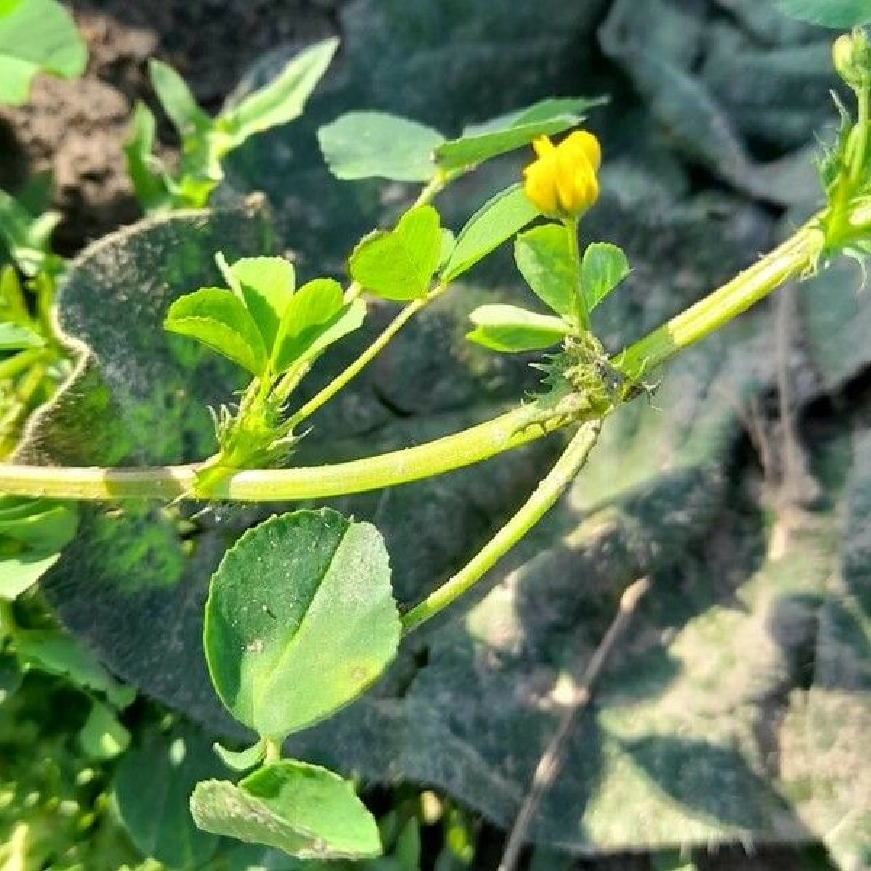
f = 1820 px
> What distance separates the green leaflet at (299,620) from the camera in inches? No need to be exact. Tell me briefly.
Around 5 inches.
